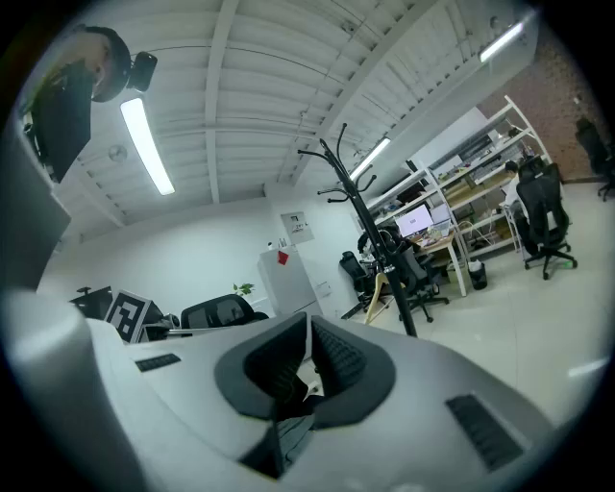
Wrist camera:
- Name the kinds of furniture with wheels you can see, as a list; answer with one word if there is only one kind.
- Chairs
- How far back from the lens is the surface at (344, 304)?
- 2.38 m
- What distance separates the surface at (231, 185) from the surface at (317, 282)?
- 2.17 m
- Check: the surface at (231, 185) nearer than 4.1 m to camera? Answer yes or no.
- yes
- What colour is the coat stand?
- The coat stand is black.
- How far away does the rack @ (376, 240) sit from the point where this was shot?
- 0.61 m
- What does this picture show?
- A tilted fisheye view of an office with a white beamed ceiling, desks, shelving and a coat stand, with a pale machine part in the foreground.
